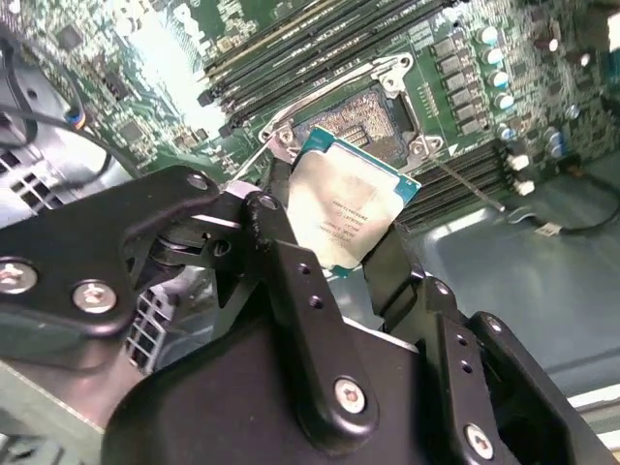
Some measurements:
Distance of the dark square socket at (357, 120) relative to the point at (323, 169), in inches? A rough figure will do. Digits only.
5

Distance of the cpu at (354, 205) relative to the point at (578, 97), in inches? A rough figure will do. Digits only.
8

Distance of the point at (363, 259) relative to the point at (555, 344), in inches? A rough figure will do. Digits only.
4

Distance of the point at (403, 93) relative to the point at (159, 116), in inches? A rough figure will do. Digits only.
6

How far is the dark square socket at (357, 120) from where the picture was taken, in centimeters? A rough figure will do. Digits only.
24

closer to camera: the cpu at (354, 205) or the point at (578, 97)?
cpu at (354, 205)

